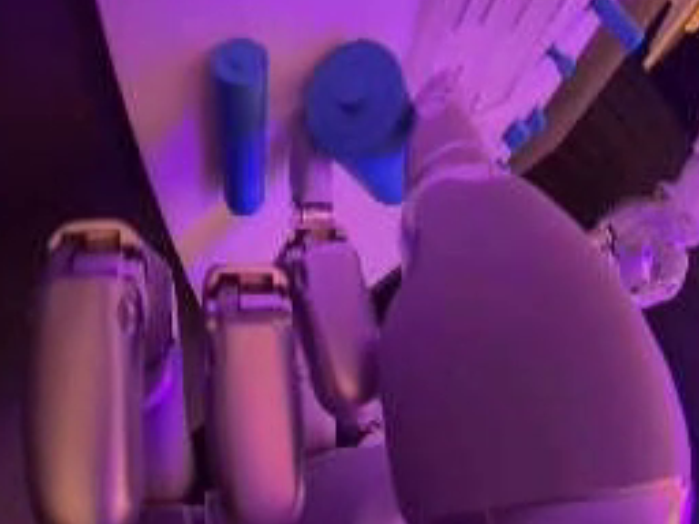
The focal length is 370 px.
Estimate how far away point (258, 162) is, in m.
0.105
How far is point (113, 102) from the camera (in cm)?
7.5
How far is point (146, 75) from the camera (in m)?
0.075
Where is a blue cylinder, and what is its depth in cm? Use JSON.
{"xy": [238, 121], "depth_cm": 8.9}
